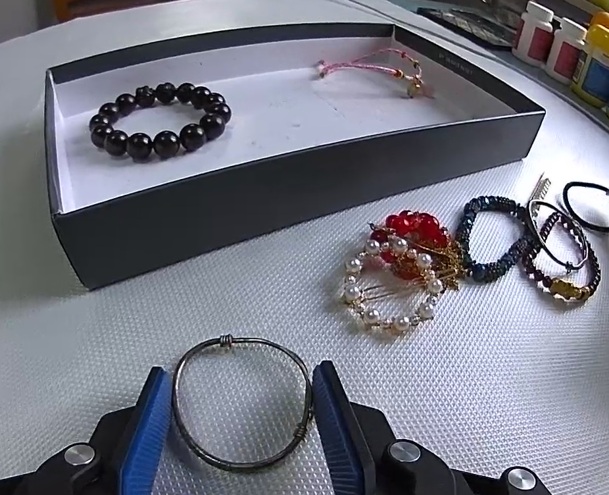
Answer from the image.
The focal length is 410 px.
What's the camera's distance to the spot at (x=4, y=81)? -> 30.0 centimetres
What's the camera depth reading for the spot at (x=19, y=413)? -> 10.6 centimetres
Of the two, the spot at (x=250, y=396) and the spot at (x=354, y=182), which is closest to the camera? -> The spot at (x=250, y=396)
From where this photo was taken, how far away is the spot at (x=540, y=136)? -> 30.6 centimetres
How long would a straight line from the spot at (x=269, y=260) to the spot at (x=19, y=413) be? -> 11.6 centimetres
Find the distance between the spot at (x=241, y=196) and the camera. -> 15.3 centimetres
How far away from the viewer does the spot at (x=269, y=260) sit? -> 16.9 centimetres
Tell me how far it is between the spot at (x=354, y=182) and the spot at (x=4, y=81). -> 36.7 centimetres
